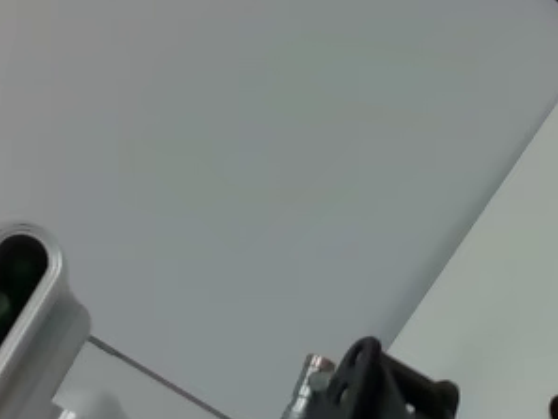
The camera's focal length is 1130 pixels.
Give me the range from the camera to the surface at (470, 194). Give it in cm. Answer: about 87.5 centimetres
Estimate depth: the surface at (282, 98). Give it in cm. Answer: about 82.0 centimetres
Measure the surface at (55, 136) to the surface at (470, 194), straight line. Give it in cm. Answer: about 31.4 centimetres
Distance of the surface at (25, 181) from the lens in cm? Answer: about 78.1 centimetres
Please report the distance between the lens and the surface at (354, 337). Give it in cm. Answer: about 87.2 centimetres
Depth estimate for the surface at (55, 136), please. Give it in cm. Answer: about 78.0 centimetres
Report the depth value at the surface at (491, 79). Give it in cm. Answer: about 86.1 centimetres
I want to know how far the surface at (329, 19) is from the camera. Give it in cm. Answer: about 81.8 centimetres
